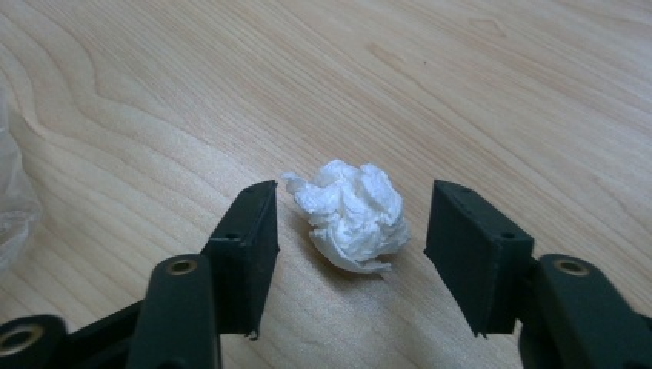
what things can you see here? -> a crumpled white tissue, a light wooden tabletop, some clear plastic at the left edge and two black gripper jaws.
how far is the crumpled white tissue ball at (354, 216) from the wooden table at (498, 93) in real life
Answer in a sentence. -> The real-world distance between the wooden table at (498, 93) and the crumpled white tissue ball at (354, 216) is approximately 110 mm.
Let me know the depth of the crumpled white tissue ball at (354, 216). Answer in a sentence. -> Relative to the camera, the crumpled white tissue ball at (354, 216) sits at a depth of 97 mm.
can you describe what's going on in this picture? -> a crumpled piece of white tissue sits on a light wood-grain surface, between the two black jaws of a gripper. the jaws are open and not touching it. part of some clear plastic pokes in at the left edge.
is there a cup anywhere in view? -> no, there's no cup in view.
